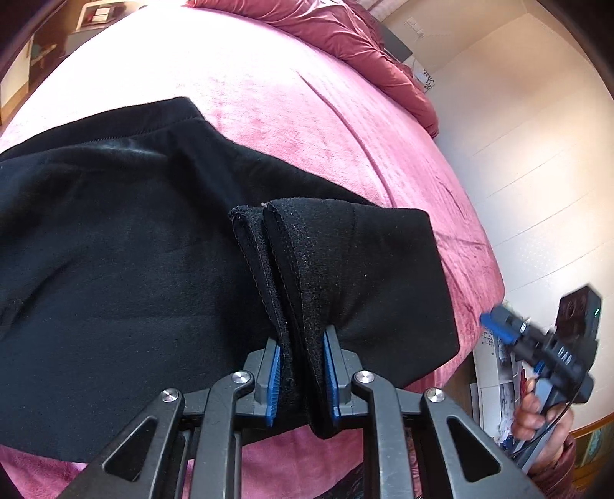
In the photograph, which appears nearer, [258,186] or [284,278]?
[284,278]

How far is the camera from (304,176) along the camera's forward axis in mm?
192

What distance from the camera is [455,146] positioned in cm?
153.2

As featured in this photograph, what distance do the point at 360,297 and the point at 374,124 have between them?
48.7 centimetres

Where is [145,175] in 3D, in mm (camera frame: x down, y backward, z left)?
(-67, -134, 113)

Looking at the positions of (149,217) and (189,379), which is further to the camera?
(149,217)

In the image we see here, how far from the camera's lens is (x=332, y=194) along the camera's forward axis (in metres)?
0.21

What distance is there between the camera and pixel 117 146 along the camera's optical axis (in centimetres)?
12.4

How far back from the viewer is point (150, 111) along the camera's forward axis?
0.14 m

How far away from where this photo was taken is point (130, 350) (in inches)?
3.89

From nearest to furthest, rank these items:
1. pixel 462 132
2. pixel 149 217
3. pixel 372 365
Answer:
pixel 149 217, pixel 372 365, pixel 462 132

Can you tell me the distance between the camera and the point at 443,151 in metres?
1.64

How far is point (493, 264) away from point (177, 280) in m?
1.25

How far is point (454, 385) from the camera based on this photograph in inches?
45.85

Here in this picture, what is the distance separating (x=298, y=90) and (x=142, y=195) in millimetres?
343

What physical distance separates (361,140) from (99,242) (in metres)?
0.41

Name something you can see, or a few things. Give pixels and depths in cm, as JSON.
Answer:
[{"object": "pink bed", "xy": [307, 114], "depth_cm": 29.9}]

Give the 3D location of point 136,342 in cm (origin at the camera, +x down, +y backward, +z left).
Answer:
(4.1, -10.3, 9.1)
